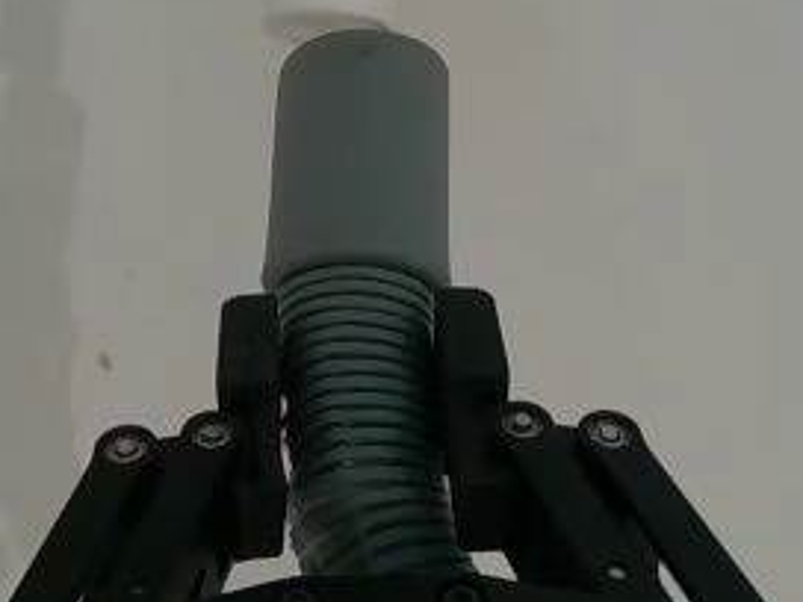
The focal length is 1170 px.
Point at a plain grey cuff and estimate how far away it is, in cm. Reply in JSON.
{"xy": [358, 154], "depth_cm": 16.4}
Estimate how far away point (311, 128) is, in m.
0.17
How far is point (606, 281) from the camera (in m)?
0.37
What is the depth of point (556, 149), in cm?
38.1
